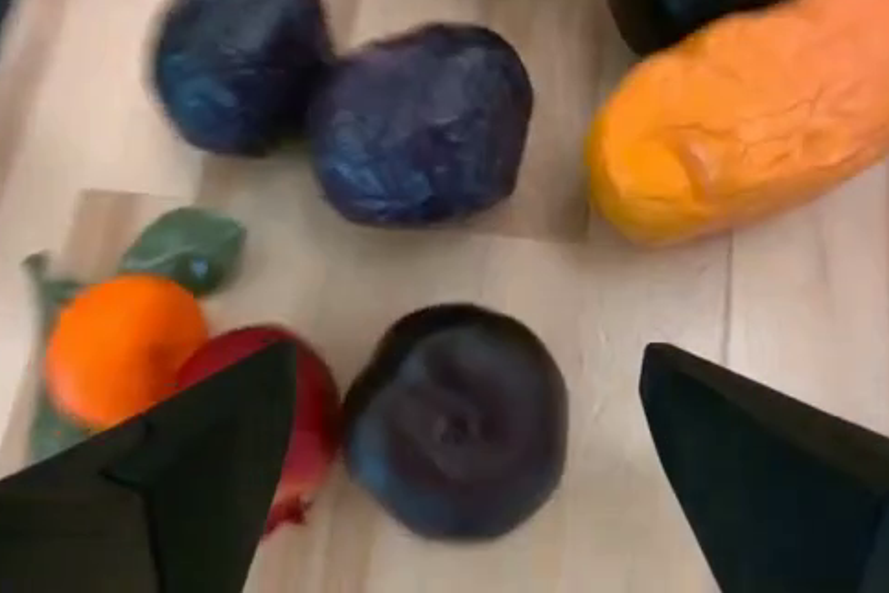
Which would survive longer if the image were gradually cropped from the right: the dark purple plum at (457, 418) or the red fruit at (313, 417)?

the red fruit

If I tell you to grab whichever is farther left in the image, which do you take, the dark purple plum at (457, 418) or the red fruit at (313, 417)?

the red fruit

